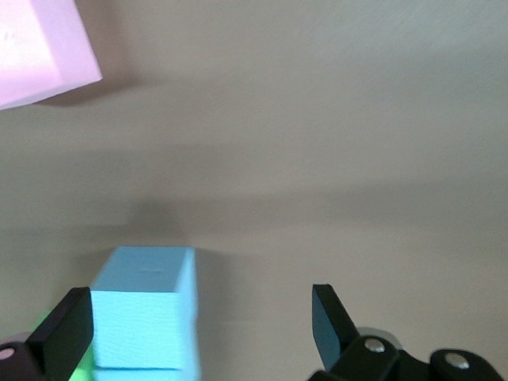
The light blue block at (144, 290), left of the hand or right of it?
Left

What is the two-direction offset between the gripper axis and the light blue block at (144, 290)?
1.6 inches left, 1.2 inches down

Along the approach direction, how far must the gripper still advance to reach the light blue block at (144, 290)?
Around 2.6 inches

